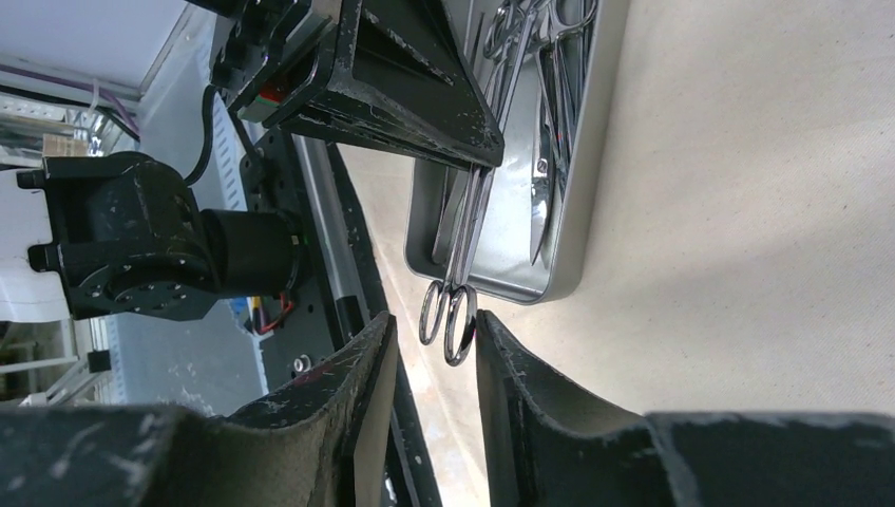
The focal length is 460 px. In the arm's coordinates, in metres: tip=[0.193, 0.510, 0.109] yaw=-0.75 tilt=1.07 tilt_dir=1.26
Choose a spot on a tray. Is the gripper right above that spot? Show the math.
Tray: pixel (505, 277)
Going straight down, the gripper lands at: (551, 306)
Error right in the image ≈ -0.025 m
Error up in the image ≈ 0.014 m
Image right, in the arm's axes = (cos(yaw), sin(yaw)) = (cos(-0.75), sin(-0.75)) = (0.732, -0.682)
Image up, in the arm's axes = (-sin(yaw), cos(yaw)) = (0.682, 0.732)
Move = error right × image right + error up × image up = -0.025 × (0.732, -0.682) + 0.014 × (0.682, 0.732) = (-0.009, 0.027) m
Goal = tip + move = (0.193, 0.510) + (-0.009, 0.027) = (0.184, 0.537) m
Distance to move = √((-0.009)² + 0.027²) = 0.028 m
Lined up (within 0.02 m)? 0.028 ≥ 0.02, so no
